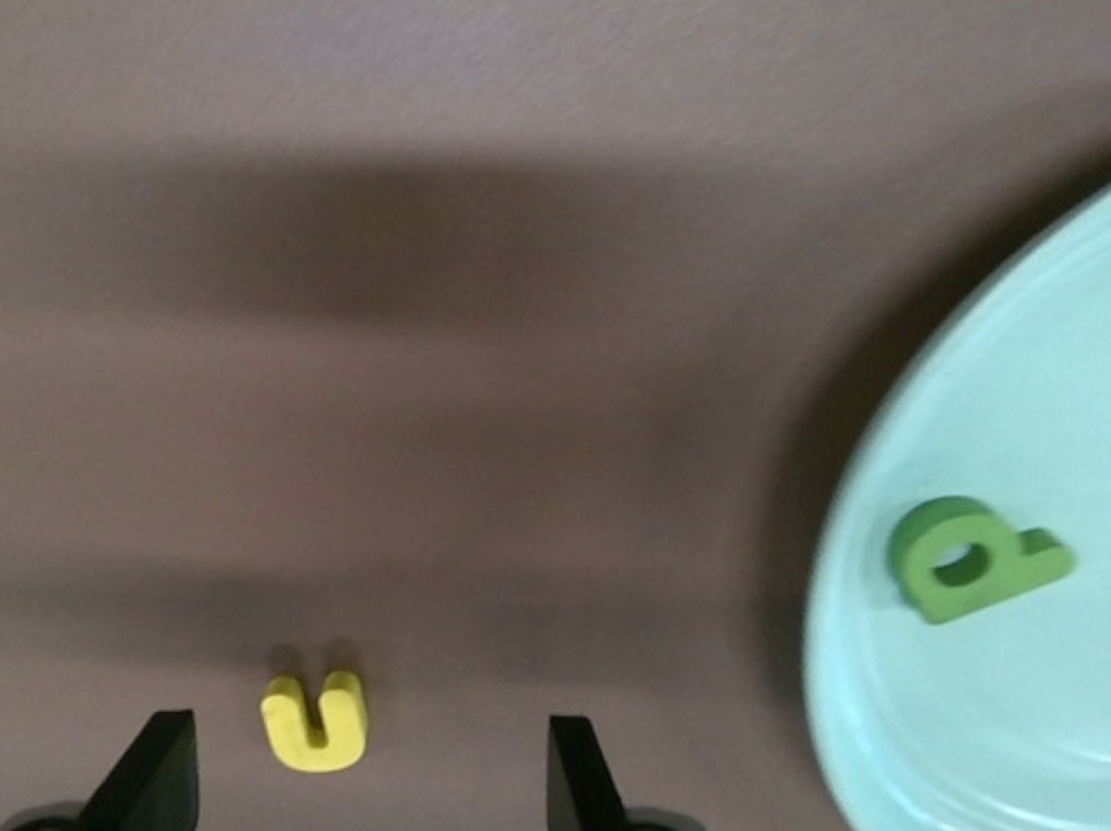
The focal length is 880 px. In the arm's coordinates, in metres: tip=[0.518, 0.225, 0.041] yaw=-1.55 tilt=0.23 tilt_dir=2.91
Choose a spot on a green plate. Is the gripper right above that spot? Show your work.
Green plate: at (1040, 798)
Going straight down, the gripper lands at: (399, 626)
Gap right in the image ≈ 0.153 m
Gap up in the image ≈ -0.040 m
Image right, in the arm's axes = (cos(yaw), sin(yaw)) = (cos(-1.55), sin(-1.55)) = (0.021, -1.000)
Image up, in the arm's axes = (-sin(yaw), cos(yaw)) = (1.000, 0.021)
Move = gap right × image right + gap up × image up = 0.153 × (0.021, -1.000) + (-0.040) × (1.000, 0.021) = (-0.037, -0.154) m
Target = tip + move = (0.518, 0.225) + (-0.037, -0.154) = (0.481, 0.071) m
Length of the move = √((-0.037)² + (-0.154)²) = 0.158 m
Lined up (within 0.02 m)? 0.158 ≥ 0.02, so no
